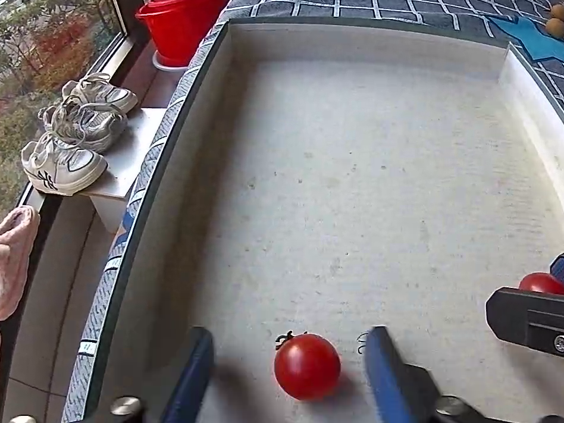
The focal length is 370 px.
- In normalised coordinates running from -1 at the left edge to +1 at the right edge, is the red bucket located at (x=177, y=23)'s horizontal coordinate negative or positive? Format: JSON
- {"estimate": "negative"}
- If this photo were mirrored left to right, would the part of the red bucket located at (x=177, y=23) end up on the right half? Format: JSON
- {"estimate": "yes"}
